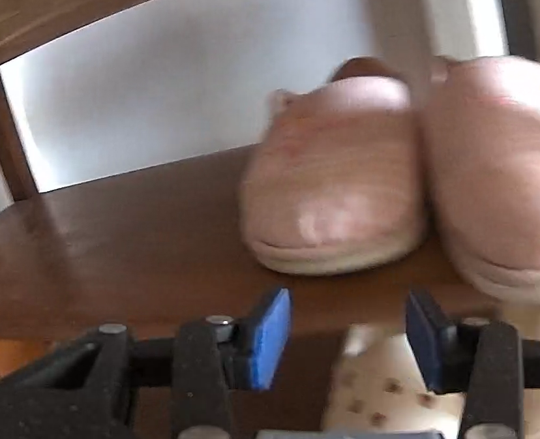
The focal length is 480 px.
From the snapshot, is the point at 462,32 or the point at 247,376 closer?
the point at 247,376

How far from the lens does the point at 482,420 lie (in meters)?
0.059

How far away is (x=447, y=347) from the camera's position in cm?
9.0

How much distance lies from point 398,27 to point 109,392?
1.746 ft

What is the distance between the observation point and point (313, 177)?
0.739 feet

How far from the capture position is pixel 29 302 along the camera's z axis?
0.318 metres

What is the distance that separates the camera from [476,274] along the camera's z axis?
18.4 cm

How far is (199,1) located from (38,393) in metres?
0.572

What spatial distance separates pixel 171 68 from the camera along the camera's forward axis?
1.965 feet

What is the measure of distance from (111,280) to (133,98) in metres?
0.380

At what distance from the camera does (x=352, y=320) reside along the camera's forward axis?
21.1 cm

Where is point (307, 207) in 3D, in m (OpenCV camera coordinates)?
(0.017, -0.005, 0.221)

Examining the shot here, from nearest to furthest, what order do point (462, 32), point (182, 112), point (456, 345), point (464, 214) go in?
point (456, 345) < point (464, 214) < point (462, 32) < point (182, 112)

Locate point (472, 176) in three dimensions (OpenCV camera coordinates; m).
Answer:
(0.082, -0.017, 0.186)

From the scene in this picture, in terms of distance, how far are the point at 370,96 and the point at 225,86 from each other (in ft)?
1.218

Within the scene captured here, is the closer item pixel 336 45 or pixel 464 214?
pixel 464 214

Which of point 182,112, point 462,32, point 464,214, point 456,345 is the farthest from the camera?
point 182,112

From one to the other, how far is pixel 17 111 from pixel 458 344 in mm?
737

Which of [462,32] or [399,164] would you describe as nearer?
[399,164]

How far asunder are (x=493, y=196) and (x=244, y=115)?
0.458 metres

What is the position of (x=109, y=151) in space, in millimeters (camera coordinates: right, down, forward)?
(-232, -93, 669)

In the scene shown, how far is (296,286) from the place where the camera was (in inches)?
9.41

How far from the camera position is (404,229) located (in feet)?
0.704
